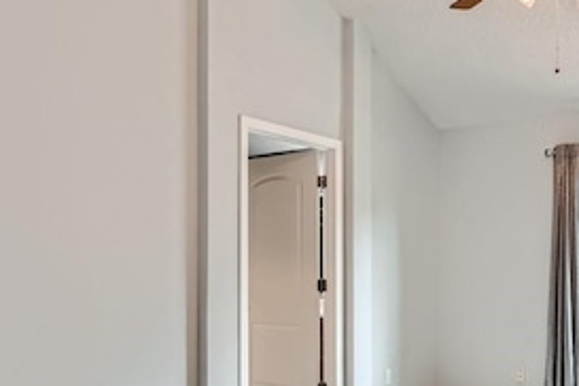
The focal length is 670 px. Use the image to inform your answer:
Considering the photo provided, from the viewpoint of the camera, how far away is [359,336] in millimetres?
4756

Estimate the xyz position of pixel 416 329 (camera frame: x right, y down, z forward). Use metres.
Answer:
(1.07, 1.15, 5.50)

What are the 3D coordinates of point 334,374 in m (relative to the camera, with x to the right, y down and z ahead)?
(0.32, 1.28, 4.66)

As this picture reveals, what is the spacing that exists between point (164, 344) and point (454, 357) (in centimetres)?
288

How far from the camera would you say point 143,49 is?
3.74 m

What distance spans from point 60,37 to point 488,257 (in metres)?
3.58

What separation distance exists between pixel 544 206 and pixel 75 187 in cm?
348

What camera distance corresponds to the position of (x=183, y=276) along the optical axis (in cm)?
380

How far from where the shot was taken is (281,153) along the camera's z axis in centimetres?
502

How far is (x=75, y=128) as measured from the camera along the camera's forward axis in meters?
3.44

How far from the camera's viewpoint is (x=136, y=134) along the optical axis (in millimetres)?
3665

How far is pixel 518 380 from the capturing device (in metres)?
5.17

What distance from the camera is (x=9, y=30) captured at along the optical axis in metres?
3.28

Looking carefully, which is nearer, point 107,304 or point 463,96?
point 107,304

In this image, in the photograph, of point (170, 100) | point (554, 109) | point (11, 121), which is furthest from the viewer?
point (554, 109)

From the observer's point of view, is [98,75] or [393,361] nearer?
[98,75]

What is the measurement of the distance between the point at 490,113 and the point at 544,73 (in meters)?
0.74

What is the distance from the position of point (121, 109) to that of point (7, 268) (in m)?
0.96

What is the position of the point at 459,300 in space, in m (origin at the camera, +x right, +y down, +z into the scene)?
(1.46, 0.92, 5.59)

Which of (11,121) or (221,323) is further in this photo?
(221,323)

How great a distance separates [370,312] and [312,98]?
5.21ft

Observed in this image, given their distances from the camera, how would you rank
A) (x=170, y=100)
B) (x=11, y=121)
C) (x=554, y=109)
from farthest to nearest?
1. (x=554, y=109)
2. (x=170, y=100)
3. (x=11, y=121)

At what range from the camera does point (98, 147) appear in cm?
351
